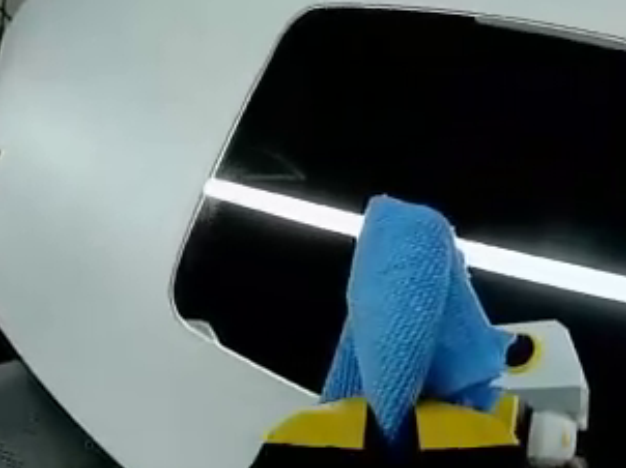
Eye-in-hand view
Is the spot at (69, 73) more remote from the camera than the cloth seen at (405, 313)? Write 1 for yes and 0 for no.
1

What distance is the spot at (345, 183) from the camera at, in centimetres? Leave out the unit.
16.0

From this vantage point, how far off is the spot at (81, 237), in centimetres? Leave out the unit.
23.5

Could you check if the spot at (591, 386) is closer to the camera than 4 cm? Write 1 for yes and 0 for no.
0

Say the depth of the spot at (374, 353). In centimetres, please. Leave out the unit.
10.1

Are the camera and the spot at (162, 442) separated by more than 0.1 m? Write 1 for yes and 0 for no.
1

